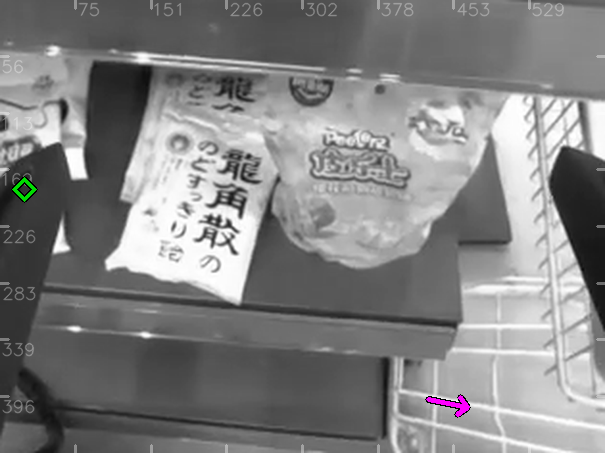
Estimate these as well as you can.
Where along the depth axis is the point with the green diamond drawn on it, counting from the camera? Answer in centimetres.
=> around 10.7 centimetres
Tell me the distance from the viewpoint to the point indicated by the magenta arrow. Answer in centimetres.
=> around 103.1 centimetres
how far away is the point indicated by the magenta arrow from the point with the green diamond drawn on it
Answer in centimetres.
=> around 101.6 centimetres
